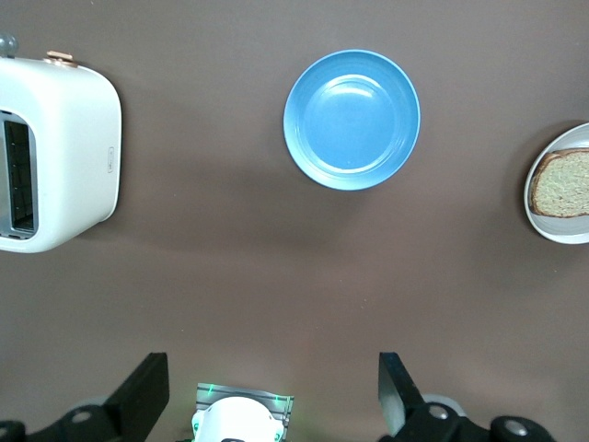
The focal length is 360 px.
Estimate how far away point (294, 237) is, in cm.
60.8
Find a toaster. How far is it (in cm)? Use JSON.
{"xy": [55, 152], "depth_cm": 40.2}
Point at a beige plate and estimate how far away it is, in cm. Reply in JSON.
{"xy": [549, 221], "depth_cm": 58.4}
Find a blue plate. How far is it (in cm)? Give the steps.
Location: (352, 121)
Endpoints: (351, 50), (351, 190)
Size in pixels = 190 − 50 = 140 px
Physical size ≈ 19.9 cm
Depth = focal length × physical size ÷ size in pixels = 360 × 19.9 ÷ 140 = 51.2 cm
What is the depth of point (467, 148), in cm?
55.8
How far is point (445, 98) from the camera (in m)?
0.532
